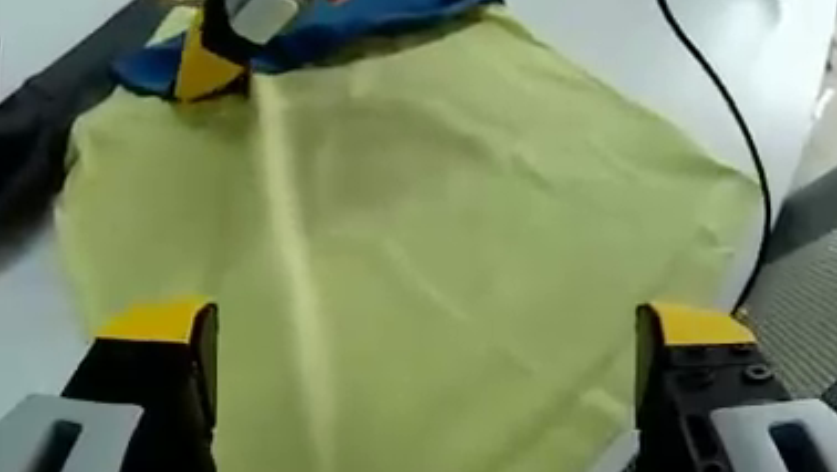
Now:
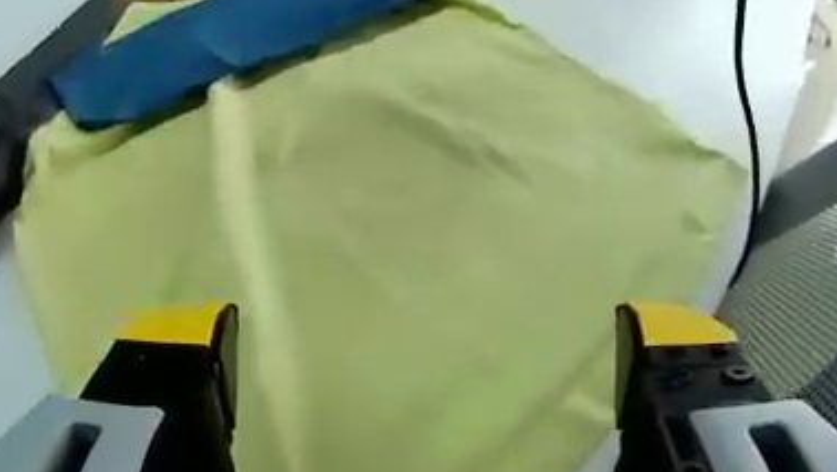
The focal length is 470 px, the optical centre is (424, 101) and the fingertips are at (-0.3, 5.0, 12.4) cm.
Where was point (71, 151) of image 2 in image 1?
[113, 144]
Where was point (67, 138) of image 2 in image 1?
[109, 131]
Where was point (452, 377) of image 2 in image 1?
[475, 373]
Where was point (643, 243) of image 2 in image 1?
[661, 254]
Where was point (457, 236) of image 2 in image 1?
[485, 239]
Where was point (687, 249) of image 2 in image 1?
[702, 261]
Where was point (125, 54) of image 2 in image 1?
[167, 55]
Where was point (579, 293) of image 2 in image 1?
[598, 298]
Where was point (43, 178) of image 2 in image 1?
[85, 168]
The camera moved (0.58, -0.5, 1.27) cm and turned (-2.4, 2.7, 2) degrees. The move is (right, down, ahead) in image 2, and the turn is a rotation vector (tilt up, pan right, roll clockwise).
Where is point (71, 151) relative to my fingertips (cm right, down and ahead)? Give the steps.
Match in image 1: (113, 144)
Lens distortion: too large to triangulate
Depth ≈ 18.7 cm
Right of the camera ≈ -17.7 cm
Down from the camera ≈ 2.5 cm
Offset = (right, down, depth) - fingertips = (-17.7, 2.5, 18.7) - (-0.3, 5.0, 12.4) = (-17.4, -2.5, 6.3) cm
Would the fingertips close on that exact spot? no
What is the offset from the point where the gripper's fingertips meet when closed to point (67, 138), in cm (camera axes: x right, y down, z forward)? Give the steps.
Match in image 1: (109, 131)
Lens distortion: too large to triangulate
Depth ≈ 18.8 cm
Right of the camera ≈ -18.1 cm
Down from the camera ≈ 1.9 cm
Offset = (right, down, depth) - fingertips = (-18.1, 1.9, 18.8) - (-0.3, 5.0, 12.4) = (-17.8, -3.1, 6.4) cm
Would the fingertips close on that exact spot? no
